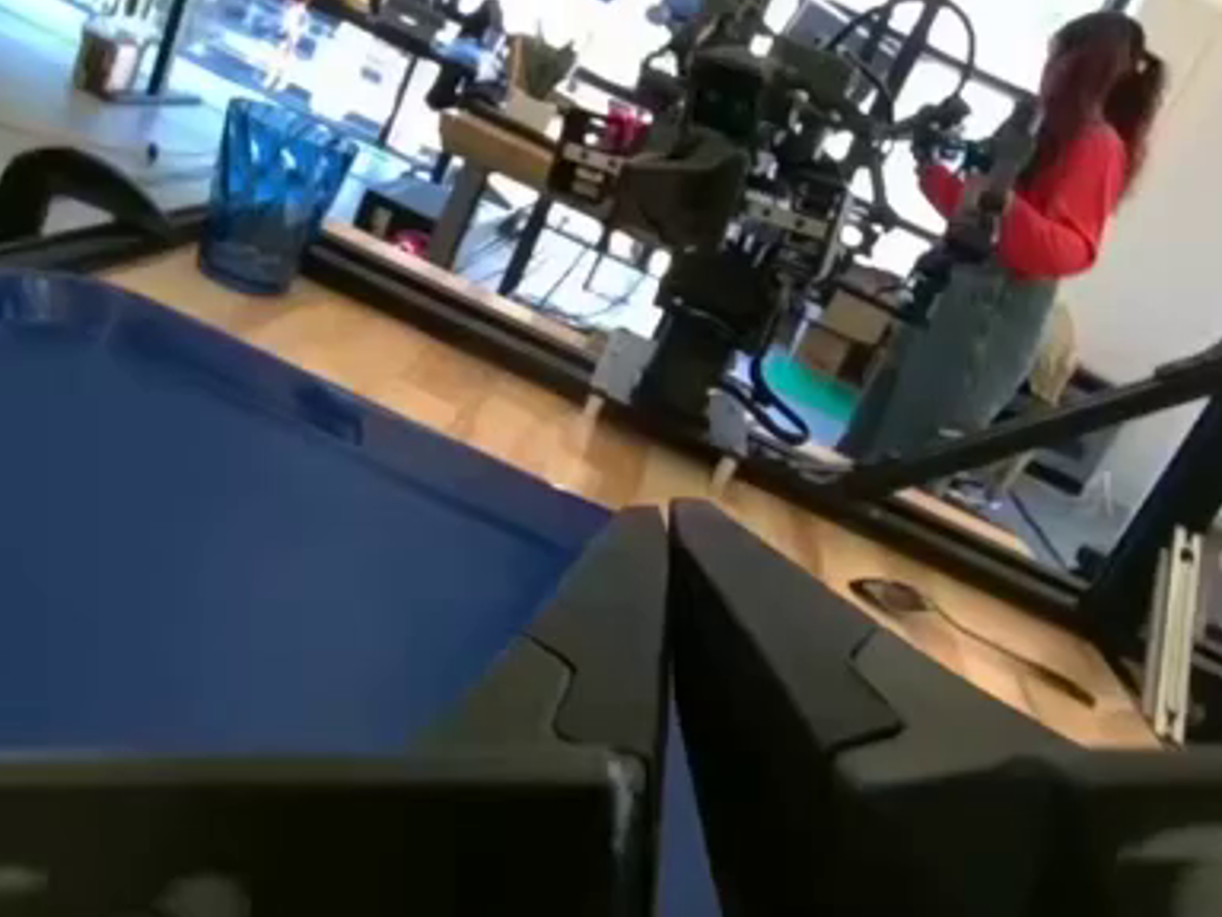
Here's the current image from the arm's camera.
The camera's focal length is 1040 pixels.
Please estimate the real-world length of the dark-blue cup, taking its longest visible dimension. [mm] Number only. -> 124
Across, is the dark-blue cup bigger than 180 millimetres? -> No
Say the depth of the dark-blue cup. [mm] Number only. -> 675
